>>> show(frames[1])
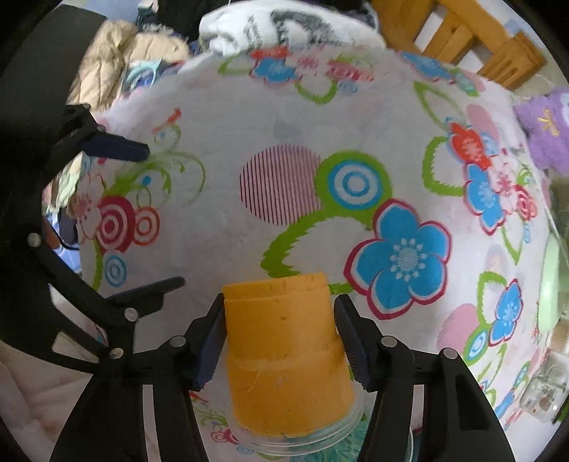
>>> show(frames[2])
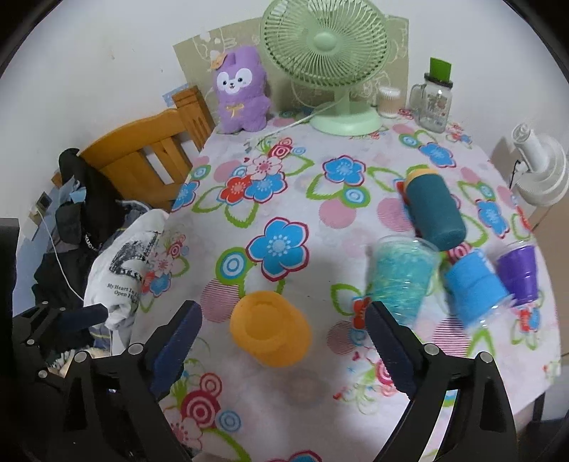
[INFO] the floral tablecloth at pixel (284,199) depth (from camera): 33.9 cm
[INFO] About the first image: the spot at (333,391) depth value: 8.5 cm
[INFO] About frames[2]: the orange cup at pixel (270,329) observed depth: 16.1 cm
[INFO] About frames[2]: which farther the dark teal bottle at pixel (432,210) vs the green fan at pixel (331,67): the green fan
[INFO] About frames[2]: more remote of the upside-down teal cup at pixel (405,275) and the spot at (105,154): the spot at (105,154)
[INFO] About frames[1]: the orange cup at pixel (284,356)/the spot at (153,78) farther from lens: the spot at (153,78)
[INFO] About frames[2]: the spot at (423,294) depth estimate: 17.5 cm
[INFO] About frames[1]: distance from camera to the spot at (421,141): 14.6 cm
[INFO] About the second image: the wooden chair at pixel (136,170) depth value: 66.6 cm
